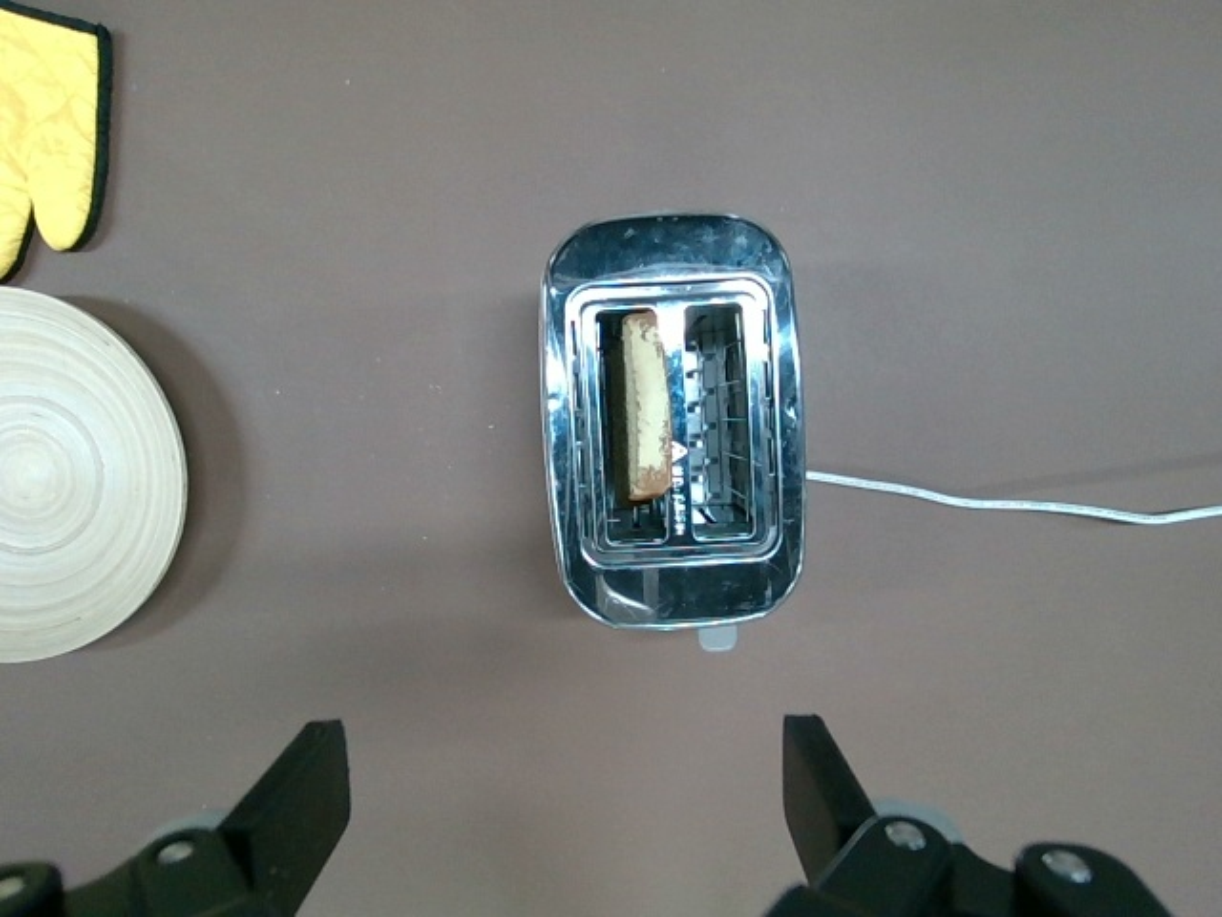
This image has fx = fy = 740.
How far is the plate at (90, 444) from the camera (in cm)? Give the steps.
Actual size ≈ 26.3 cm
Opposite edges: (93, 318), (93, 640)
Size in the image = 640 − 318 = 322 px
Depth = focal length × actual size / size in the image = 740 × 26.3 / 322 = 60.4 cm
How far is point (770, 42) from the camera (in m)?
0.600
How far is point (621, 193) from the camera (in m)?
0.609
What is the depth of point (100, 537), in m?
0.612
